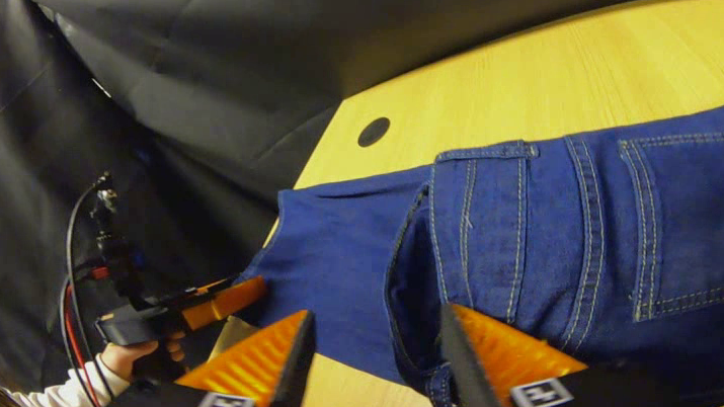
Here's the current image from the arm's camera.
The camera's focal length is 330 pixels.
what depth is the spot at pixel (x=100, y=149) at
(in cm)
63.1cm
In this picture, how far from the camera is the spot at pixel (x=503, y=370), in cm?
8.1cm
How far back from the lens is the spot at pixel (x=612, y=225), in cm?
12.9cm
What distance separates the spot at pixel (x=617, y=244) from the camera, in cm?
12.3cm
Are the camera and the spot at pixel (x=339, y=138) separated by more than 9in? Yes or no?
yes
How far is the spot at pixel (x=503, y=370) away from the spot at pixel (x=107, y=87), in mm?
932mm
